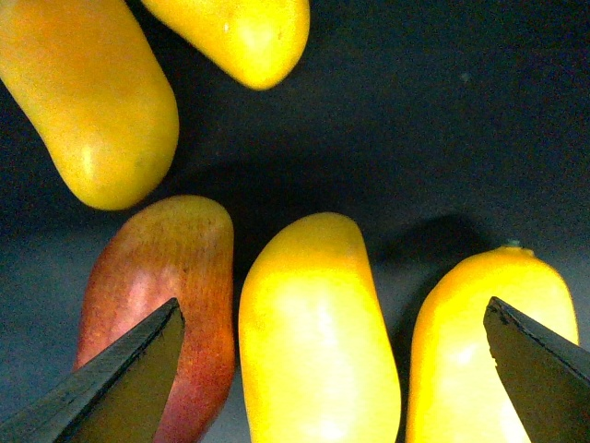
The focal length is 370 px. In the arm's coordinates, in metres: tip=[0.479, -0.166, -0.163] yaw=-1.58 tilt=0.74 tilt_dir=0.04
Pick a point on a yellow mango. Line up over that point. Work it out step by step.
Yellow mango: pixel (313, 333)
Going straight down, the gripper lands at: (320, 308)
Gap right in the image: about -0.002 m
Gap up in the image: about -0.009 m
Image right, in the arm's axes = (cos(yaw), sin(yaw)) = (cos(-1.58), sin(-1.58)) = (-0.009, -1.000)
Image up, in the arm's axes = (-sin(yaw), cos(yaw)) = (1.000, -0.009)
Move = gap right * image right + gap up * image up = -0.002 * (-0.009, -1.000) + (-0.009) * (1.000, -0.009) = (-0.009, 0.002) m
Goal = tip + move = (0.479, -0.166) + (-0.009, 0.002) = (0.470, -0.164) m
Distance to move = sqrt((-0.009)^2 + 0.002^2) = 0.009 m
Lined up to begin with (within 0.02 m)? 0.009 < 0.02, so yes
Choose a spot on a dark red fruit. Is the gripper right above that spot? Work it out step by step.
Dark red fruit: pixel (167, 287)
Going straight down, the gripper lands at: (320, 308)
Gap right in the image: about -0.057 m
Gap up in the image: about 0.006 m
Image right, in the arm's axes = (cos(yaw), sin(yaw)) = (cos(-1.58), sin(-1.58)) = (-0.009, -1.000)
Image up, in the arm's axes = (-sin(yaw), cos(yaw)) = (1.000, -0.009)
Move = gap right * image right + gap up * image up = -0.057 * (-0.009, -1.000) + 0.006 * (1.000, -0.009) = (0.007, 0.057) m
Goal = tip + move = (0.479, -0.166) + (0.007, 0.057) = (0.486, -0.109) m
Distance to move = sqrt(0.007^2 + 0.057^2) = 0.057 m
Lined up (within 0.02 m)? 0.057 >= 0.02, so no
